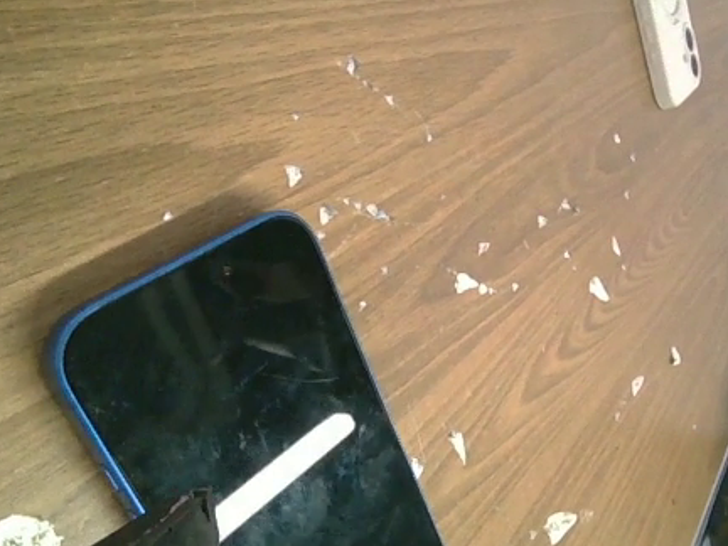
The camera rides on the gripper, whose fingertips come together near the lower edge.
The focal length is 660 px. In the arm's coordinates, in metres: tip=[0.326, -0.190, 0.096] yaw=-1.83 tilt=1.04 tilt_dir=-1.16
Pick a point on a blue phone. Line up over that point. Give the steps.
Blue phone: at (201, 374)
Going straight down, the gripper lands at: (172, 484)
Gap right in the image ~ 0.005 m
Gap up in the image ~ 0.023 m
Image right, in the arm's axes = (cos(yaw), sin(yaw)) = (cos(-1.83), sin(-1.83)) = (-0.256, -0.967)
Image up, in the arm's axes = (-sin(yaw), cos(yaw)) = (0.967, -0.256)
Move = gap right * image right + gap up * image up = 0.005 * (-0.256, -0.967) + 0.023 * (0.967, -0.256) = (0.021, -0.011) m
Target = tip + move = (0.326, -0.190) + (0.021, -0.011) = (0.347, -0.201) m
Distance to move = sqrt(0.021**2 + (-0.011)**2) = 0.024 m
Lined up to begin with (within 0.02 m)? 0.024 >= 0.02, so no
